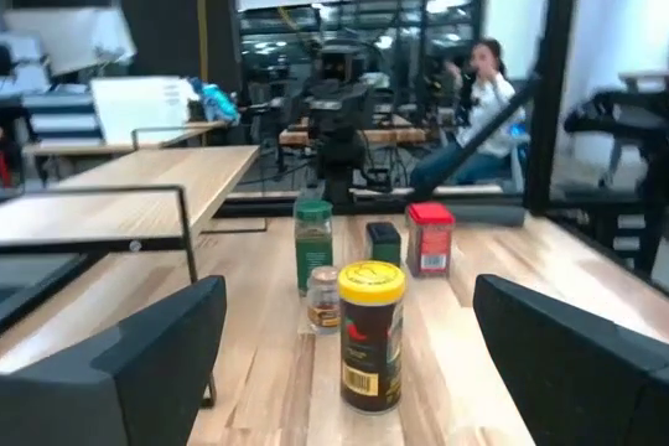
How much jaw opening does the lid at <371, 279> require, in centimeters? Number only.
5
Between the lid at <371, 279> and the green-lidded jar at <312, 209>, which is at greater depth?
green-lidded jar
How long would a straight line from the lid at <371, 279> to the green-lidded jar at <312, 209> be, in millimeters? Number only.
179
